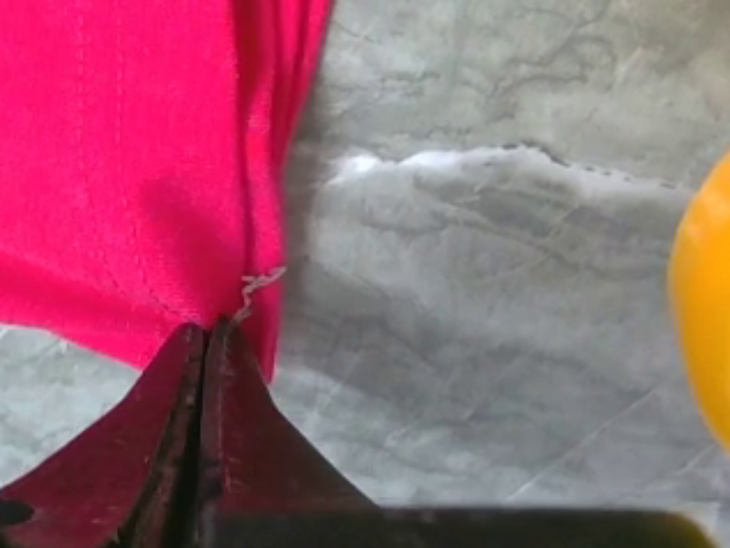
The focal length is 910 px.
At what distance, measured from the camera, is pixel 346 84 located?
132mm

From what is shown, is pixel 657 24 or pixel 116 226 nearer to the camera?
pixel 657 24

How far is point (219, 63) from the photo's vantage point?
128mm

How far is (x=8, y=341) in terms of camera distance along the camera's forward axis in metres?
0.170

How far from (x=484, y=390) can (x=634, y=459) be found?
0.088 feet

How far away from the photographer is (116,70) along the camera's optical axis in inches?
5.17

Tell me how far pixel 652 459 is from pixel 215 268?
0.078 m

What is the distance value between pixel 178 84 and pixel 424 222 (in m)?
0.043

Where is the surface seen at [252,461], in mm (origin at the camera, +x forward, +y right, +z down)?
(89, -11, 18)

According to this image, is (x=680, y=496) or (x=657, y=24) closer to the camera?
(x=657, y=24)

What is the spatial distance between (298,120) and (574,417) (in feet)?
0.220

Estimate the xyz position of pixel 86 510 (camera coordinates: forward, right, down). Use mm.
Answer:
(75, -23, 20)

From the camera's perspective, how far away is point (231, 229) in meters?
0.141

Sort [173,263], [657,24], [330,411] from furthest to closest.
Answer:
[330,411], [173,263], [657,24]

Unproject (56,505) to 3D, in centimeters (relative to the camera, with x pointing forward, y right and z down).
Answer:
(7.5, -2.6, 2.0)

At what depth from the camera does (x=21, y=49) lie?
13.2 centimetres

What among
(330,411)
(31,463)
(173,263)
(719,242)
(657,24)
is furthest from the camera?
(31,463)

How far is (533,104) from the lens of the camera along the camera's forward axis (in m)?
0.130

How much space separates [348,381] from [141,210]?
47 millimetres

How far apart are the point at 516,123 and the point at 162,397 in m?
0.063

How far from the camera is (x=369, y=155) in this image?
137mm

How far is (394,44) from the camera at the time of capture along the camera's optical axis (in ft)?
0.420
